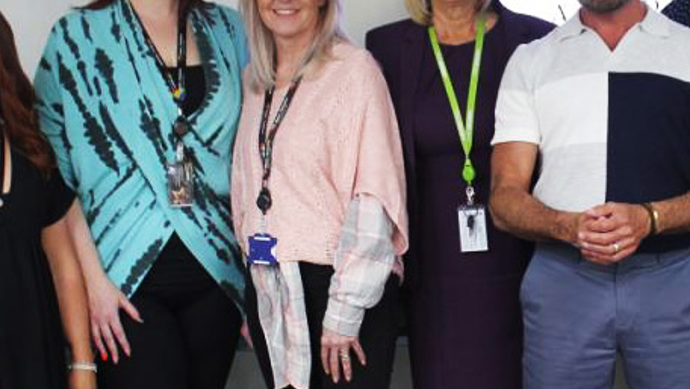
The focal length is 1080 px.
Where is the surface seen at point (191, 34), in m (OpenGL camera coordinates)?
(-0.34, 0.36, -2.51)

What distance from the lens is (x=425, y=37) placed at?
2394mm

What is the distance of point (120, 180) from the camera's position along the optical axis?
2.43m

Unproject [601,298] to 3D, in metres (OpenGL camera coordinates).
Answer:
(0.51, -0.21, -2.11)

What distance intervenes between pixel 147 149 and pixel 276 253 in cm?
38

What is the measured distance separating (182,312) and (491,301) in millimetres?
700

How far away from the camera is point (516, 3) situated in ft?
10.0

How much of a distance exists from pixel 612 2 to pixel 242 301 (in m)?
1.05

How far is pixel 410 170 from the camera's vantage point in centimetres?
236

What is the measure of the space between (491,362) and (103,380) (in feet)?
2.82

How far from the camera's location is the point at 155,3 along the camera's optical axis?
251 cm

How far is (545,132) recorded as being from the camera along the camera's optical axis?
7.09ft

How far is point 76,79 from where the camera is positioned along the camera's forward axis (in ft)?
8.01

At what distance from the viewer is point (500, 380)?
2320mm

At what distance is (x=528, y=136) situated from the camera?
216cm

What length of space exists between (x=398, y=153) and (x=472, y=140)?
0.53 feet

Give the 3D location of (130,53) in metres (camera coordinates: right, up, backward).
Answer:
(-0.46, 0.31, -2.44)

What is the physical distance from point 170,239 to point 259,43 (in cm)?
47
